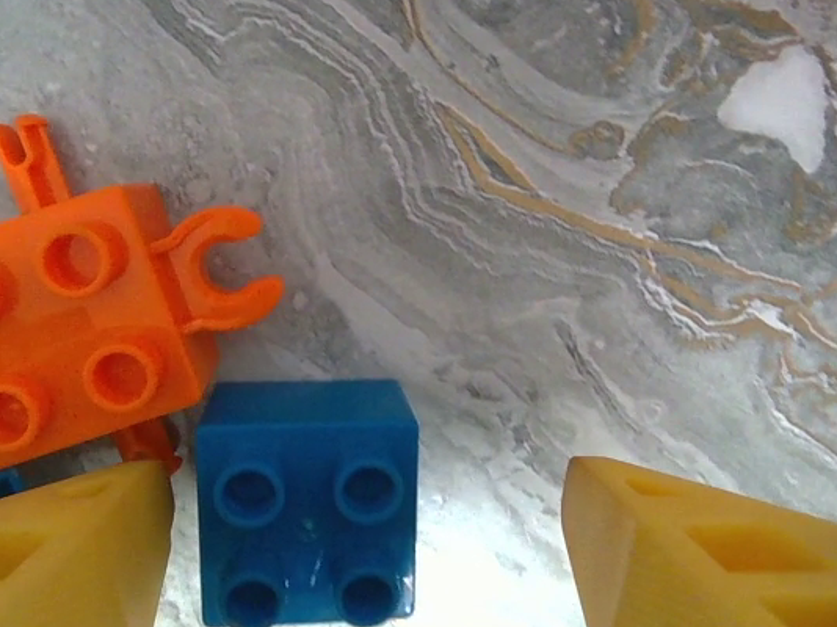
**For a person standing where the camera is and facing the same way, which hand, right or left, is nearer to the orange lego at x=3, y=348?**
left

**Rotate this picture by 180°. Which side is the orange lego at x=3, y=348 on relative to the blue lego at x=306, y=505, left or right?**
right

